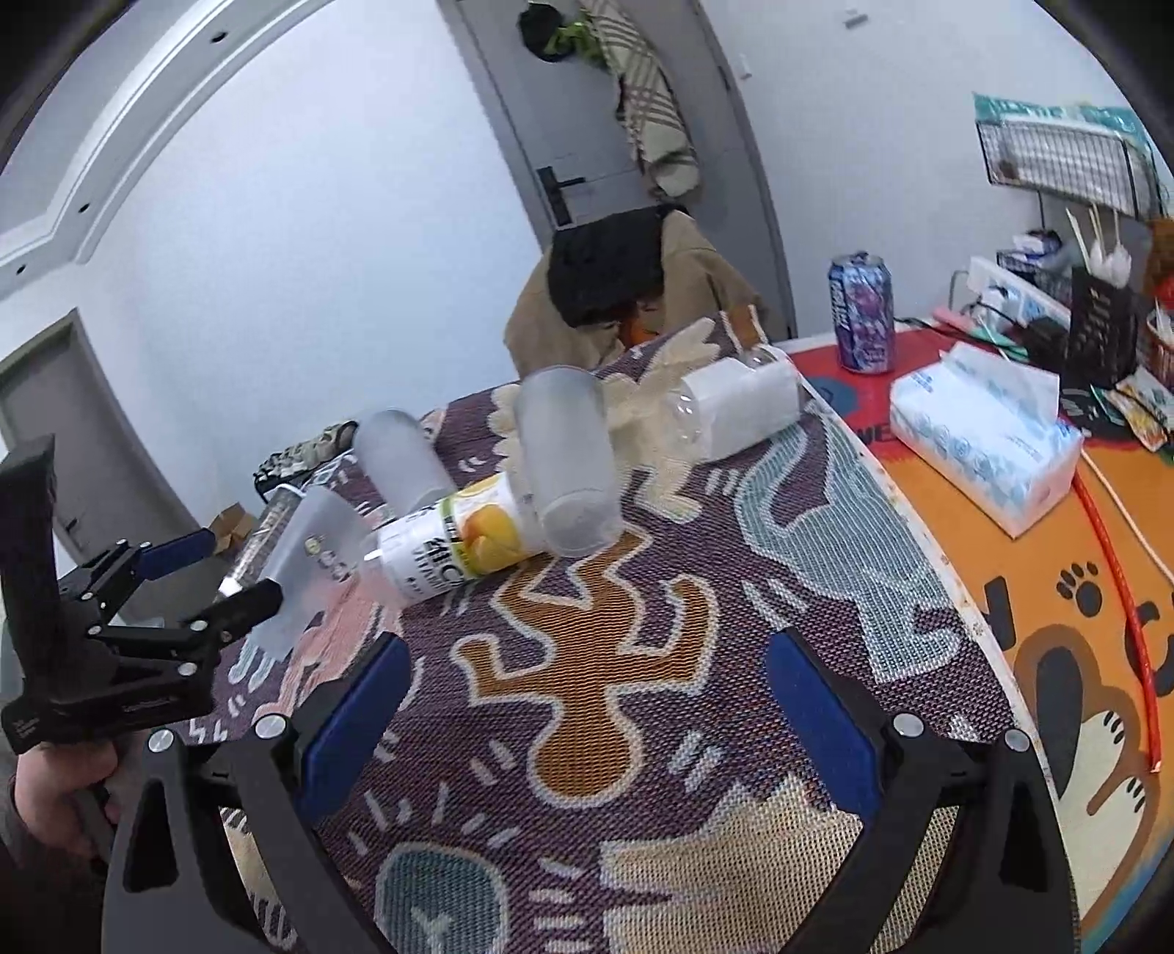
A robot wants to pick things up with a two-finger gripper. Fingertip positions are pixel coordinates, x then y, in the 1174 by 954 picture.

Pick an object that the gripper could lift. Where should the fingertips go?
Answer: [[519, 475], [621, 427]]

